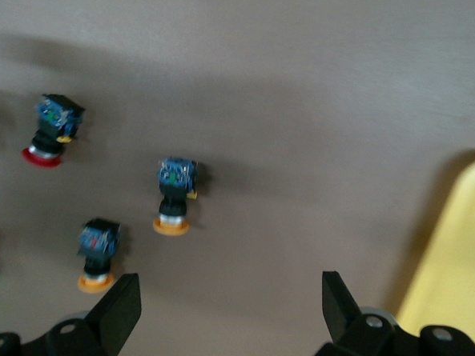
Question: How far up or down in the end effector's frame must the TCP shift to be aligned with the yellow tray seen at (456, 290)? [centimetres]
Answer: 8.4 down

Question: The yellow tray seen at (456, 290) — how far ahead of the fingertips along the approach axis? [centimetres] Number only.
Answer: 13.7

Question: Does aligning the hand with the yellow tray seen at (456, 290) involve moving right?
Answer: Yes.

